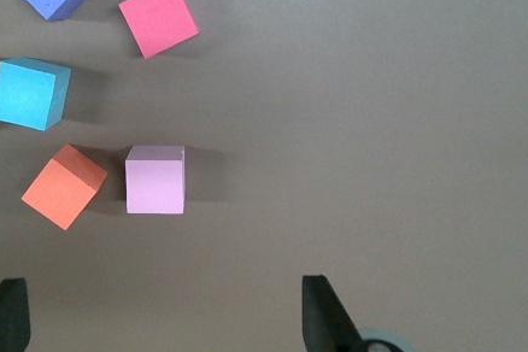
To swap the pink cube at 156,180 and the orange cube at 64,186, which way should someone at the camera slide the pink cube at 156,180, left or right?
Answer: left
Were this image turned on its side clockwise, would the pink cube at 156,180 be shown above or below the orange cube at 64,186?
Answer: below
